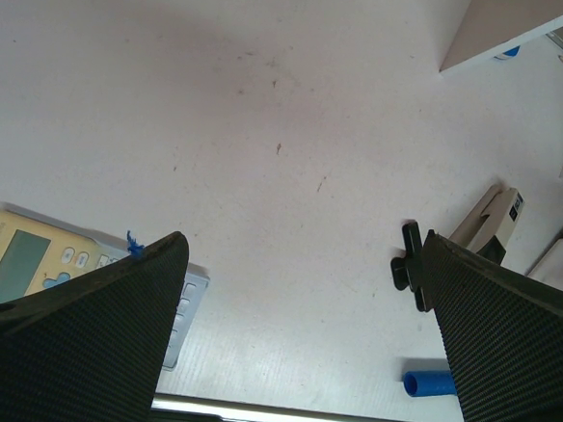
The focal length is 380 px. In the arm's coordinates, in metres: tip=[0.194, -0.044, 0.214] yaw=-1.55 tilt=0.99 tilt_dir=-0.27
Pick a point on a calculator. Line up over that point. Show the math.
Calculator: pixel (45, 252)
Where the gripper would land: (212, 227)
Error right in the image ≈ -0.122 m
Error up in the image ≈ -0.018 m
Image right, in the arm's axes = (cos(yaw), sin(yaw)) = (cos(-1.55), sin(-1.55)) = (0.021, -1.000)
Image up, in the arm's axes = (-sin(yaw), cos(yaw)) = (1.000, 0.021)
Move = error right × image right + error up × image up = -0.122 × (0.021, -1.000) + (-0.018) × (1.000, 0.021) = (-0.021, 0.122) m
Target = tip + move = (0.194, -0.044) + (-0.021, 0.122) = (0.173, 0.078) m
Distance to move = √((-0.021)² + 0.122²) = 0.124 m
Already lined up (within 0.02 m)? 0.124 ≥ 0.02, so no
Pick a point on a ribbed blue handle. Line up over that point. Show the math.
Ribbed blue handle: pixel (422, 382)
Where the gripper would land: (212, 227)
Error right in the image ≈ 0.213 m
Error up in the image ≈ -0.162 m
Image right, in the arm's axes = (cos(yaw), sin(yaw)) = (cos(-1.55), sin(-1.55)) = (0.021, -1.000)
Image up, in the arm's axes = (-sin(yaw), cos(yaw)) = (1.000, 0.021)
Move = error right × image right + error up × image up = 0.213 × (0.021, -1.000) + (-0.162) × (1.000, 0.021) = (-0.158, -0.216) m
Target = tip + move = (0.194, -0.044) + (-0.158, -0.216) = (0.036, -0.260) m
Distance to move = √((-0.158)² + (-0.216)²) = 0.268 m
Already lined up (within 0.02 m)? 0.268 ≥ 0.02, so no
